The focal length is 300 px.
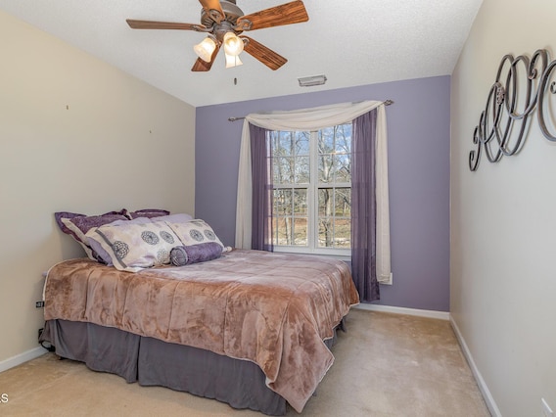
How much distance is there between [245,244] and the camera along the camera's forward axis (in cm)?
397

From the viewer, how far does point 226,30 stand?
186 cm

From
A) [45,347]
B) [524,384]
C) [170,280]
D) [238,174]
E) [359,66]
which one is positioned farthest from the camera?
[238,174]

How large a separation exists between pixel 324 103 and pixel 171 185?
2194 mm

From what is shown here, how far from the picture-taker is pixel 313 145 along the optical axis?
376cm

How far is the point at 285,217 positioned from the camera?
13.1ft

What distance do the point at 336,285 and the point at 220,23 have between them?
201 centimetres

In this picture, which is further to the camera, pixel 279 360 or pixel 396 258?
pixel 396 258

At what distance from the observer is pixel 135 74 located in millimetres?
3351

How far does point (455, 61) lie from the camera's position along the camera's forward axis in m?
2.84

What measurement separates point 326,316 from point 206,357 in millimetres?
813

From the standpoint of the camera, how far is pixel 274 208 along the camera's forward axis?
4.04 meters

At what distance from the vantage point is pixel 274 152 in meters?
4.00

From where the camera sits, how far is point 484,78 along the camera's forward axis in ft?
6.50

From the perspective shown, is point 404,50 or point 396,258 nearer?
point 404,50

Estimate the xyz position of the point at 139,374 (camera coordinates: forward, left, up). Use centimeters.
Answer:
(206, 92, -111)

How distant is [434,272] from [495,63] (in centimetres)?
217

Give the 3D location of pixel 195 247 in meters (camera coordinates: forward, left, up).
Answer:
(2.72, 0.73, -0.34)

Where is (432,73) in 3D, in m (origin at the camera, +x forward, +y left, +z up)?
(3.14, -1.63, 1.42)

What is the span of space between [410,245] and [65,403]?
10.5ft

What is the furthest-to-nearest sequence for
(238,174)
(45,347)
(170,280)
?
(238,174) > (45,347) > (170,280)

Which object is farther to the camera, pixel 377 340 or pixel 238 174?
pixel 238 174

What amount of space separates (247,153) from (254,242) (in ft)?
3.84
